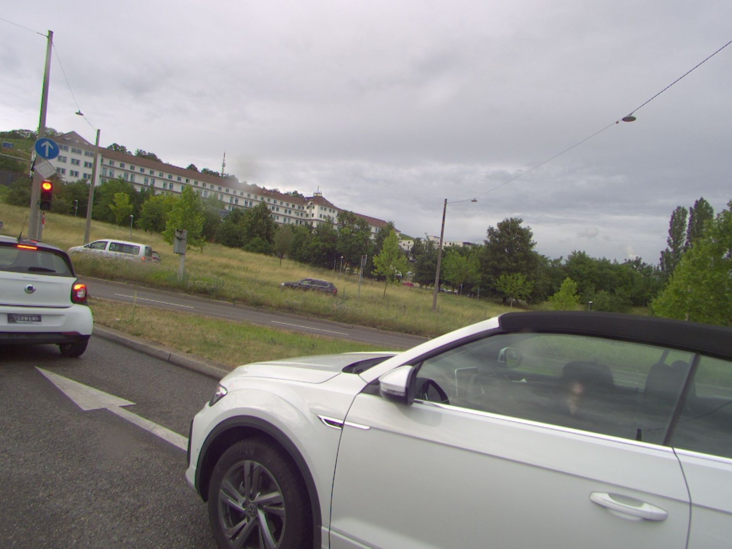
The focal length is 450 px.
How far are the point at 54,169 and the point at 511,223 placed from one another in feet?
237

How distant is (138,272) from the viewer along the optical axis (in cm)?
2183

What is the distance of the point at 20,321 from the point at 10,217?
70.5 metres

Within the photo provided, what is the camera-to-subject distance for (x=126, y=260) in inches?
979

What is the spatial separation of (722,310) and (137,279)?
32161 mm

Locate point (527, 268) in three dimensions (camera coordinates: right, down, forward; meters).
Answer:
(26.98, -0.92, 74.36)

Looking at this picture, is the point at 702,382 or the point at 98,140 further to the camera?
the point at 98,140

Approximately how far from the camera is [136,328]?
9.04m

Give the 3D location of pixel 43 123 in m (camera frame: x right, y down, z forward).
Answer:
(-17.88, -8.05, 25.87)

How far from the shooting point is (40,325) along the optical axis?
18.8ft

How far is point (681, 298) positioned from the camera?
1100 inches

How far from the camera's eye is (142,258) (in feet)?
94.7

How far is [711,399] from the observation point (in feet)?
8.12

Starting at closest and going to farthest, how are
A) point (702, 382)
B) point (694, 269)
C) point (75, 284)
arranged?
point (702, 382) < point (75, 284) < point (694, 269)

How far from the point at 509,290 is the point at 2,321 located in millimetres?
67400

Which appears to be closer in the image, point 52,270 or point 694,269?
point 52,270

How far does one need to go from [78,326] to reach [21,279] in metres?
0.86

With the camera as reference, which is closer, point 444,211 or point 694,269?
point 694,269

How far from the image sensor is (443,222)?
43.2 meters

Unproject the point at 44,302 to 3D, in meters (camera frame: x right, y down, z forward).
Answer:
(-4.05, 0.34, 5.82)

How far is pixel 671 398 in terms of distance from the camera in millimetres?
2631

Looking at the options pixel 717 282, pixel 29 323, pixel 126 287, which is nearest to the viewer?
pixel 29 323

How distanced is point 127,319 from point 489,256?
70869mm
